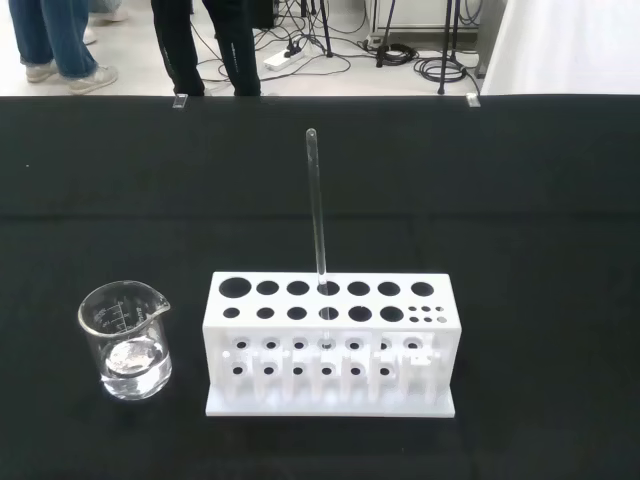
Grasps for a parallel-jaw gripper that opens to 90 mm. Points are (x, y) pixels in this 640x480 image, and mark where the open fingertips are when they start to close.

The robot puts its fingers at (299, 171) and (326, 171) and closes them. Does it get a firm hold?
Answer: Yes

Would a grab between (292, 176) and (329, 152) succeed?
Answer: Yes

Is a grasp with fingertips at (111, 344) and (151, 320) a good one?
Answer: No

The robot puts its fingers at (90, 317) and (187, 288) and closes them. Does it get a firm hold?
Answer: No

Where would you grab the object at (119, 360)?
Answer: [[76, 342], [178, 311]]

